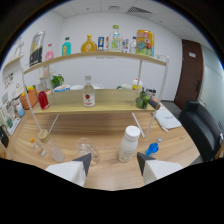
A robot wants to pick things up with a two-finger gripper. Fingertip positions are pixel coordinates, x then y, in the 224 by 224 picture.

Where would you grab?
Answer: [[119, 136], [140, 142]]

